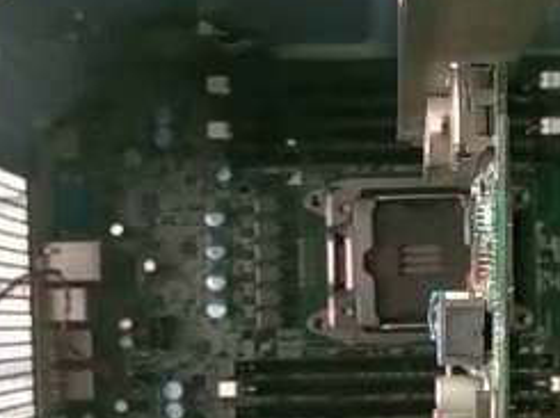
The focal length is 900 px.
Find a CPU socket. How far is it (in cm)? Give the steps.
Pixel: (398, 250)
Edges: (387, 178), (390, 340)
Size in pixels = sqrt((390 - 387)^2 + (340 - 178)^2) = 162 px
Actual size ≈ 7.4 cm
Distance from the camera = focal length * actual size / size in pixels = 900 * 7.4 / 162 = 41.1 cm
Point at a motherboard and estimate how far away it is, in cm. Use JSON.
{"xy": [250, 371], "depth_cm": 40.6}
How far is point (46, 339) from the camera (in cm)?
38.4
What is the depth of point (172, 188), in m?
0.409
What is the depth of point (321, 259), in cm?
41.1
